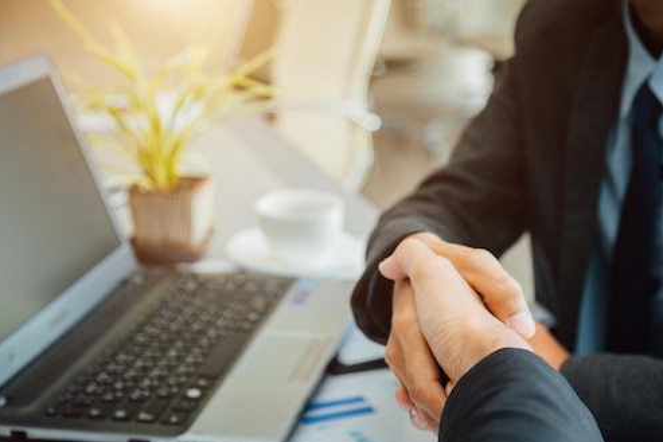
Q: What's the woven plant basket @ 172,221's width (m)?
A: 0.104 m
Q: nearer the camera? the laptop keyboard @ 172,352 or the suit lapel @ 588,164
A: The laptop keyboard
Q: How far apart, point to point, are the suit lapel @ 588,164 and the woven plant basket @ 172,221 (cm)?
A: 44.9 cm
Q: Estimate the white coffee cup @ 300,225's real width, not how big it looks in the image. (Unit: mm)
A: 86 mm
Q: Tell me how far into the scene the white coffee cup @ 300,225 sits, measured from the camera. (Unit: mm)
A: 1294 mm
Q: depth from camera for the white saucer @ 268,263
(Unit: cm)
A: 131.9 cm
